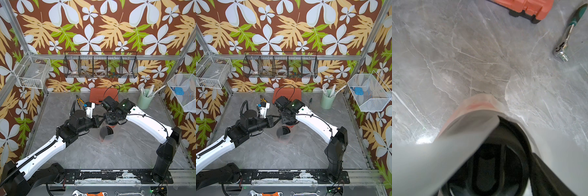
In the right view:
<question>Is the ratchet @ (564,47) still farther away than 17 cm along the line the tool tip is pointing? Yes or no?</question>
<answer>yes</answer>
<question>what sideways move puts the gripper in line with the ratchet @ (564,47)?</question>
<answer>20.9 cm to the right</answer>
